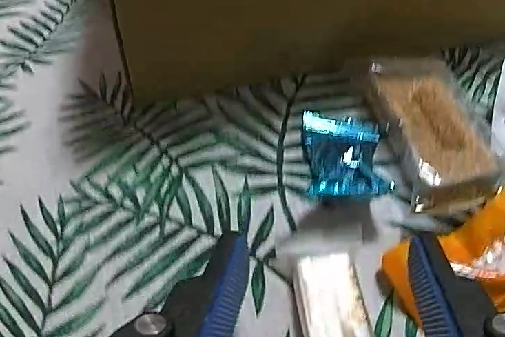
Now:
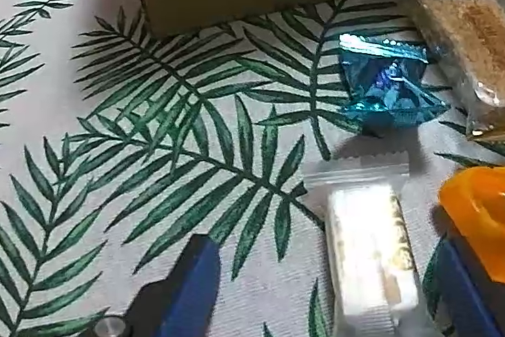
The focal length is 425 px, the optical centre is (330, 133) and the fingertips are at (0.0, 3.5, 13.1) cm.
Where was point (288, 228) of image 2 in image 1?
[263, 287]
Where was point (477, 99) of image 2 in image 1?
[421, 177]
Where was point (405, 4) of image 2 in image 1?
[360, 83]
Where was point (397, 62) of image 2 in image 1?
[354, 145]
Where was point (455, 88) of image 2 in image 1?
[402, 163]
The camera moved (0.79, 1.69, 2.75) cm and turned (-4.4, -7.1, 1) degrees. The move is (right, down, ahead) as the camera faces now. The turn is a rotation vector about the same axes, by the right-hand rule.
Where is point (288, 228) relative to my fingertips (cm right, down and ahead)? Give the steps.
Match in image 1: (263, 287)
Lens distortion: too large to triangulate
Estimated depth ≈ 13.2 cm
Right of the camera = (x - centre x) * depth / focal length = (288 - 330) * 13.2 / 425 = -1.3 cm
Down from the camera = (y - centre y) * depth / focal length = (228 - 133) * 13.2 / 425 = 3.0 cm
Offset = (right, down, depth) - fingertips = (-1.3, 3.0, 13.2) - (0.0, 3.5, 13.1) = (-1.3, -0.5, 0.1) cm
Would the fingertips close on that exact spot? yes
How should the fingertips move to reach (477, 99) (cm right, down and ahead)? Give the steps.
Match in image 1: (421, 177)
Lens distortion: small
Without the rotation = (421, 177) rotated by (4.4, 7.1, -1) degrees = (478, 143)
Disparity in y = 143 - 99 = 44 px
Pixels from centre = 143 - 133 = 10 px
Depth = (focal length * move down - pixels from centre * move ahead) / disparity = (425 * 1.69 - 10 * 2.75) / 44 = (718.25 - 27.5) / 44 = 690.75 / 44 = 15.7 cm
Right of the camera ≈ 5.7 cm
Down from the camera ≈ -1.3 cm
Offset = (right, down, depth) - fingertips = (5.7, -1.3, 15.7) - (0.0, 3.5, 13.1) = (5.7, -4.8, 2.6) cm
Would the fingertips close on that exact spot? no
